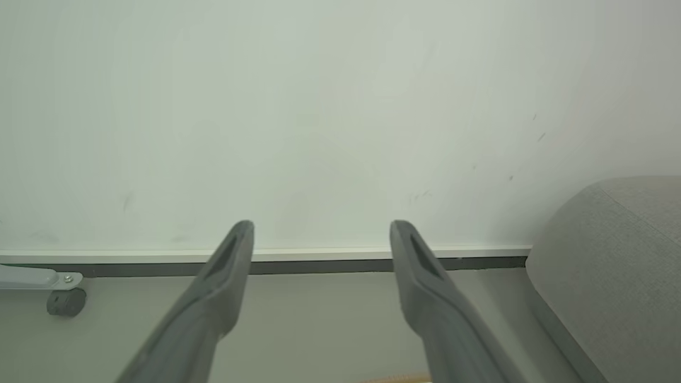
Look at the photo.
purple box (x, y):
Not visible
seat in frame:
Yes
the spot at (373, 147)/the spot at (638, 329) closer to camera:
The spot at (638, 329)
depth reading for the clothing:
Can't see any clothing
